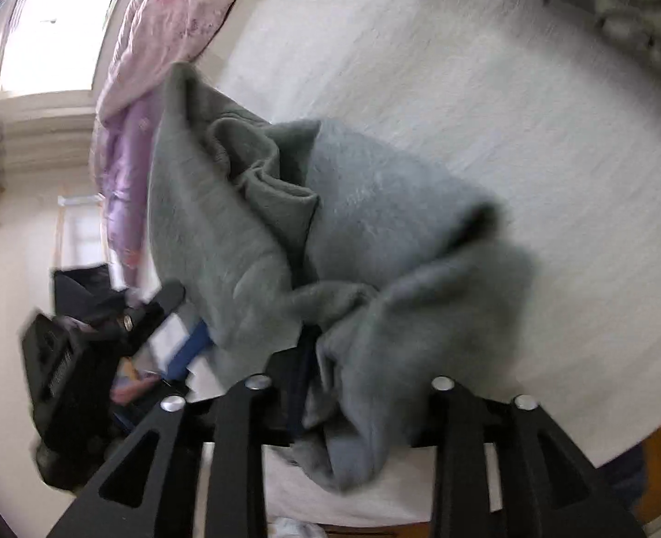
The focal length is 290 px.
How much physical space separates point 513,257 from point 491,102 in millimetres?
103

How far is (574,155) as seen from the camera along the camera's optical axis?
0.112 m

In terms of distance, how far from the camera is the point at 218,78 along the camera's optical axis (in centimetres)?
39.0

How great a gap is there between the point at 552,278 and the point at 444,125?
12.6 cm

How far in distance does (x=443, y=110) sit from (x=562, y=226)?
113 mm

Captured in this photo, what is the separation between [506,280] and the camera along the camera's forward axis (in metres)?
0.152

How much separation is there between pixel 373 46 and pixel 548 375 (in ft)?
0.969

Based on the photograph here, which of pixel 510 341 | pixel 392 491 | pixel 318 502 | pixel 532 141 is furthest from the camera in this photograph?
pixel 318 502

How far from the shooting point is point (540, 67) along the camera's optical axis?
4.32 inches

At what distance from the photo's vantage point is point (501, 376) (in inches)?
6.54

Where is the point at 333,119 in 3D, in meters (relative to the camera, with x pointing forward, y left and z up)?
(0.236, -0.001, 0.137)

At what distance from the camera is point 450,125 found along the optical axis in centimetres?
16.7

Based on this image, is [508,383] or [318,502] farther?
[318,502]

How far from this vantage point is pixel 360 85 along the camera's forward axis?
21.0cm

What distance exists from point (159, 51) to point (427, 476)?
0.905 metres

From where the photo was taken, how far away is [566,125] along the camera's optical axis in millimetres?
111

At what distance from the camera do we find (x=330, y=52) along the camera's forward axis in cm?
22.4

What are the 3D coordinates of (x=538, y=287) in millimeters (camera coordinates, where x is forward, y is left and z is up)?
(144, -129, -13)

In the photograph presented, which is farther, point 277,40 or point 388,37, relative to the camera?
point 277,40

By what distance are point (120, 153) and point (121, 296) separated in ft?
3.719

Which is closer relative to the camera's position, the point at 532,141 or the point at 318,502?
the point at 532,141

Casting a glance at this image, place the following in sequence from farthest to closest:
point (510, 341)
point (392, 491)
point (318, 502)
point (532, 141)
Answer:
point (318, 502), point (392, 491), point (510, 341), point (532, 141)

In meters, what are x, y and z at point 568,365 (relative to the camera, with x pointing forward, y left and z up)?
(0.133, -0.158, -0.067)
